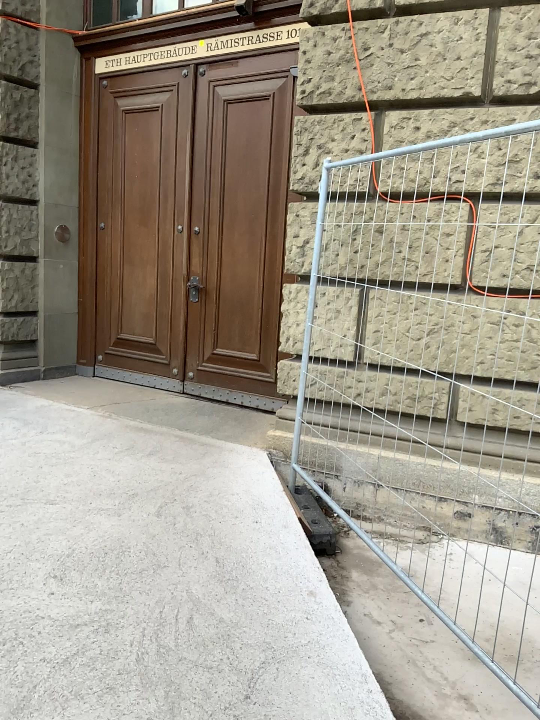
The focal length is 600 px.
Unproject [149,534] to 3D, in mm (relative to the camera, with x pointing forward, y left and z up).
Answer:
(2836, 576, -833)

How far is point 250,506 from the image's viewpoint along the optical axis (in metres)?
3.18

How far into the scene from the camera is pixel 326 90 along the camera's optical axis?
11.8 feet

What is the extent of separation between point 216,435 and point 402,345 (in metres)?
1.46

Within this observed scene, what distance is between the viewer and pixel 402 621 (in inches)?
104

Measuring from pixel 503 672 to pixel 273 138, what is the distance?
384 cm

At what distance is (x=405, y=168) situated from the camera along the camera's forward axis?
3391 mm

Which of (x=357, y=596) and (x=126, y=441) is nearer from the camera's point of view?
(x=357, y=596)

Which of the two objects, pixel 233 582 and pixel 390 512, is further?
pixel 390 512

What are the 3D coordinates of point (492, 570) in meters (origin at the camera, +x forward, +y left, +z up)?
(3.14, -1.16, -1.11)

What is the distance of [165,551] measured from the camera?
2.69m

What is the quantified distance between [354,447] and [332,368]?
510 millimetres

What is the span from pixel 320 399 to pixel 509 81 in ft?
6.83

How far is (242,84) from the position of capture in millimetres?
4871

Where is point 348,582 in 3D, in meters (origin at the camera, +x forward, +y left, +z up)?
(2.98, -0.38, -1.11)

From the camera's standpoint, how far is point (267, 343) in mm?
4809

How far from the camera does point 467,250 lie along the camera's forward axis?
3025 mm

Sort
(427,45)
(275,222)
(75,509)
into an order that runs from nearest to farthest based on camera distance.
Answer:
(75,509) → (427,45) → (275,222)

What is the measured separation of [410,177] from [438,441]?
1.54 metres

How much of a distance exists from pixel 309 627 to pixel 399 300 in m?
1.96

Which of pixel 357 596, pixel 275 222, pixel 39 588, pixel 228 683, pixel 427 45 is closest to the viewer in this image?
pixel 228 683

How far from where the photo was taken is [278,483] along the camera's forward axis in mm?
3504

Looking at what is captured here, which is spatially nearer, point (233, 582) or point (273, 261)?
point (233, 582)
